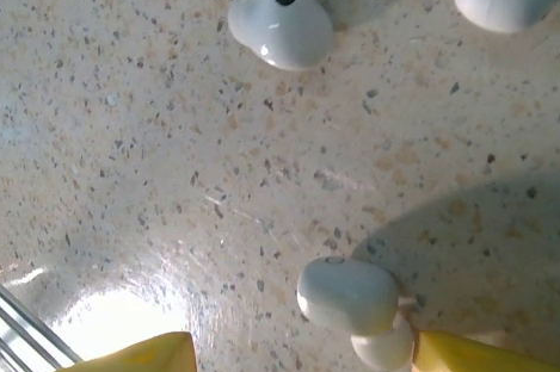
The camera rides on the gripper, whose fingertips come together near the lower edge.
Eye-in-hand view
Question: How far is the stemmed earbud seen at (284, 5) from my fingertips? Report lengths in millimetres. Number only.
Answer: 66

